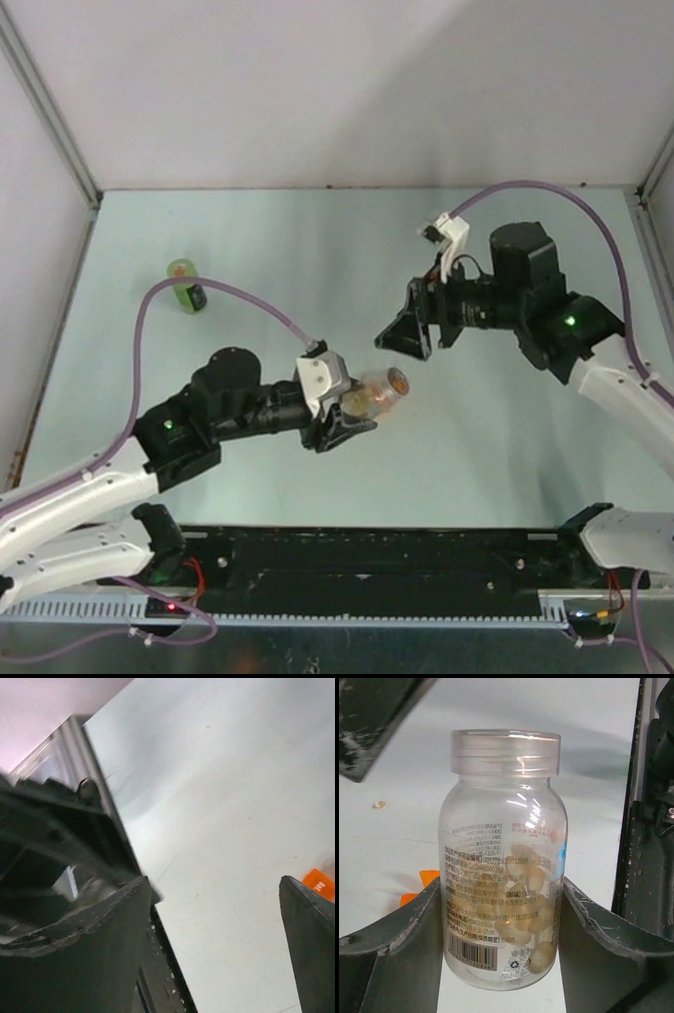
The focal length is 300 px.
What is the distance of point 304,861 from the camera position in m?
0.367

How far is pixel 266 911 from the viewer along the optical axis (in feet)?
1.242

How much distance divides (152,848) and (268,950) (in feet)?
0.801

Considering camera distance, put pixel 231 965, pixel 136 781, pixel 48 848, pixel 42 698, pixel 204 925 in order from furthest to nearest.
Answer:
pixel 42 698 → pixel 136 781 → pixel 204 925 → pixel 231 965 → pixel 48 848

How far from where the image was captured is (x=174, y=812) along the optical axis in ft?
1.650

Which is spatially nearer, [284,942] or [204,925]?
[284,942]

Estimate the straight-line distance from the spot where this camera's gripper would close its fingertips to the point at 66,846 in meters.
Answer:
0.092

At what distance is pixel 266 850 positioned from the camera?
0.399m

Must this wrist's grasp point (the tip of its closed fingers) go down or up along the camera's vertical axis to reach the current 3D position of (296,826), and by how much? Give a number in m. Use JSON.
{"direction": "up", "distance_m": 0.044}

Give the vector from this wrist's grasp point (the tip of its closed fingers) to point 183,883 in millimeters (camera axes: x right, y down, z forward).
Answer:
(2, 40, 309)

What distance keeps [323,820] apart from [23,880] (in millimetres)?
338

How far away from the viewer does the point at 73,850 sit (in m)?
0.189

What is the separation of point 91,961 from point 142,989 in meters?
0.405

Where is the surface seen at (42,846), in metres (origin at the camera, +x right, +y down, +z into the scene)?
(-0.070, 0.001, 0.183)

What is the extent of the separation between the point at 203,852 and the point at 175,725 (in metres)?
0.253

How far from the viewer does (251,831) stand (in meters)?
0.419

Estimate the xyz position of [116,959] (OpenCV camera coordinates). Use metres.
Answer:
(-0.016, 0.037, 0.101)

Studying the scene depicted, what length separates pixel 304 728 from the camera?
1.358 ft

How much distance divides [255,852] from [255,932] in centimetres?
10.8

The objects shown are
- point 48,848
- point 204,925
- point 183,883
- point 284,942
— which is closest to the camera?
point 48,848

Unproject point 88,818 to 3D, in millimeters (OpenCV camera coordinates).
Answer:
(-54, -19, 222)

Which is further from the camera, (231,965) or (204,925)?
(204,925)

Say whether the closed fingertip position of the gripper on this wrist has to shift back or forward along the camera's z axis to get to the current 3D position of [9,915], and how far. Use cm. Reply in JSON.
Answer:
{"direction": "forward", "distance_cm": 5.6}

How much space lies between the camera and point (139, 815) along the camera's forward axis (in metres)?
0.542

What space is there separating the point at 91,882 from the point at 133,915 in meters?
0.101

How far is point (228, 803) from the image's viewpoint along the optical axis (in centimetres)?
45.1

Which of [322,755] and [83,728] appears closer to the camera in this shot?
[322,755]
